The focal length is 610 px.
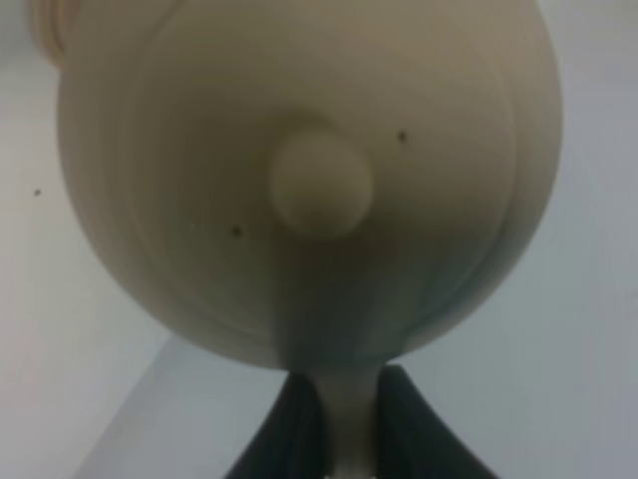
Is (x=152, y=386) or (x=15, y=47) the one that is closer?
(x=15, y=47)

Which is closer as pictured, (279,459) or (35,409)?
(279,459)

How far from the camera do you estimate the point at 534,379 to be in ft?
1.519

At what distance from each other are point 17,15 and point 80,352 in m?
0.298

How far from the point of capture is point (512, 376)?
1.541 ft

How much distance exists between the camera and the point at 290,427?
92 millimetres

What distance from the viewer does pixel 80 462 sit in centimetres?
57.0

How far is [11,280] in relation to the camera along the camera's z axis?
0.272m

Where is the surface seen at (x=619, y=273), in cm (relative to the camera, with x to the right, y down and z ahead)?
(19.7, 2.2, 40.6)

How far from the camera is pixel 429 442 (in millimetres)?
87

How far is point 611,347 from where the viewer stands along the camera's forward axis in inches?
17.12

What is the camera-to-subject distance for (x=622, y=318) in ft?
1.378

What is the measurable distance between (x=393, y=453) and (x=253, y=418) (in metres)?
0.465

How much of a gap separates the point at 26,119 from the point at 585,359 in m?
0.400

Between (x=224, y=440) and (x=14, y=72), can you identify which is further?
(x=224, y=440)

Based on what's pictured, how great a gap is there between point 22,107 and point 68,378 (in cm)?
30.0

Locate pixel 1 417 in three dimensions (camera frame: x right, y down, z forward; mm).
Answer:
(-202, 112, 388)

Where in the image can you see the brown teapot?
(310, 180)
